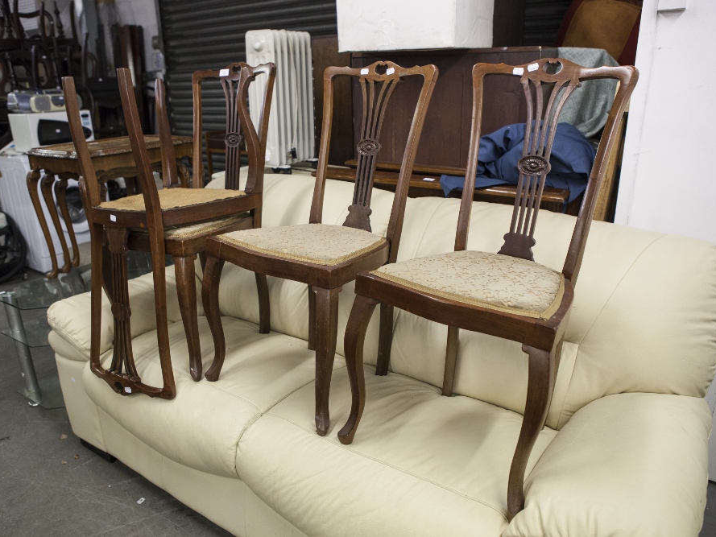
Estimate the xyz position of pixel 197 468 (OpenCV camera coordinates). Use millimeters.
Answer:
(-449, 559, 1538)

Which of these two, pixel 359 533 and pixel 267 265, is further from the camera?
pixel 267 265

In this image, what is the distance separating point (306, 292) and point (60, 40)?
4.67 meters

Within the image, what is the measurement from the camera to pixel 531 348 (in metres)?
1.05

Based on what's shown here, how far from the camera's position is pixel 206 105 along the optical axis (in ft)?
15.4

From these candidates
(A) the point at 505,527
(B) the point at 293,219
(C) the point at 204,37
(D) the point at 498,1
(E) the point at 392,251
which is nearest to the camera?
(A) the point at 505,527

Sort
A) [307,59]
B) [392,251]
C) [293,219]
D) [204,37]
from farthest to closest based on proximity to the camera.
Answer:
1. [204,37]
2. [307,59]
3. [293,219]
4. [392,251]

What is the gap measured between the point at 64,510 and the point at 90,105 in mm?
3444

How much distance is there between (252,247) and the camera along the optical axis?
1.46 meters

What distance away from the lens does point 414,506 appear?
113cm

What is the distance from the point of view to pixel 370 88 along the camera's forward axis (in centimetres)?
166

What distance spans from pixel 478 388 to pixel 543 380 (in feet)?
1.61

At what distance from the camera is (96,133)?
4591mm

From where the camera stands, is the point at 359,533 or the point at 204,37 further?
the point at 204,37

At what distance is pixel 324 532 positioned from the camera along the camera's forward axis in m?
1.22

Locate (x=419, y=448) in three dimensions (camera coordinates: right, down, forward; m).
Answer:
(0.14, 0.42, 1.29)

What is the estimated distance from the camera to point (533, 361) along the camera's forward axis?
3.44 ft

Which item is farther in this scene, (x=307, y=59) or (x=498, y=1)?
(x=307, y=59)

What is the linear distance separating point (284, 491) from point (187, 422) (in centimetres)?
39

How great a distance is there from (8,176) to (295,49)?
210 cm

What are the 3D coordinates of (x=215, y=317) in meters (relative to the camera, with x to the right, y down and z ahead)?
(-0.43, 0.15, 1.66)

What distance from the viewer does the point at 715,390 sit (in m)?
1.75

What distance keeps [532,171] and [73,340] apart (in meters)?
1.53
